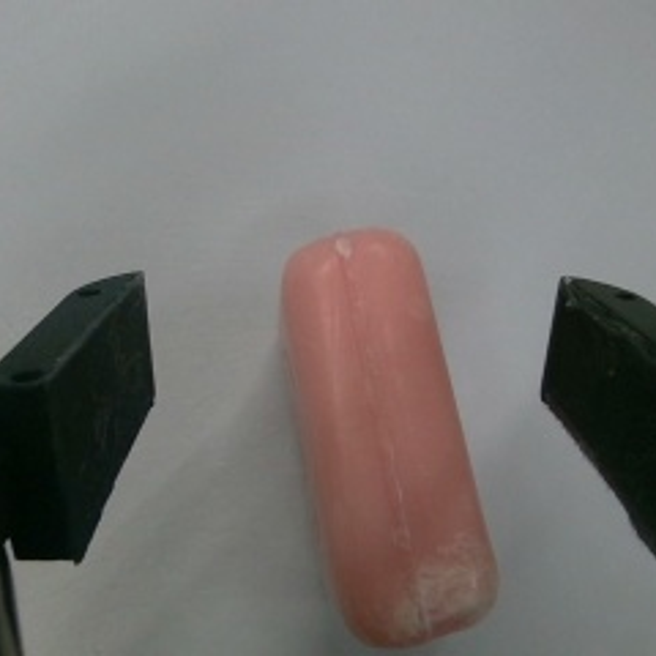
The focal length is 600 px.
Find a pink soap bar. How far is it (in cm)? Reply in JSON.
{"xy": [405, 545], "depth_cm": 10.2}
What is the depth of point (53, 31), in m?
0.192
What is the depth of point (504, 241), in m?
0.179
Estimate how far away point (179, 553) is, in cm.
15.1
